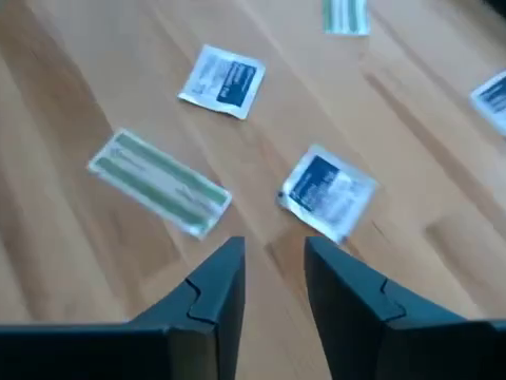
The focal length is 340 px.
Seen from the camera, would moving rightward make the gripper's sideways miss of the green-striped strip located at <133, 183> worse? Return JSON.
Answer:
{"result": "yes"}
Taking image rows numbered from the bottom, is the row of the white alcohol packet located at <220, 89> minus the row of the green-striped strip positive or negative? Return JSON.
Answer:
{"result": "positive"}
From the camera's viewpoint, would 'go right of the green-striped strip' be a good hint for finding the white alcohol packet located at <220, 89>? Return JSON.
Answer:
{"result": "yes"}
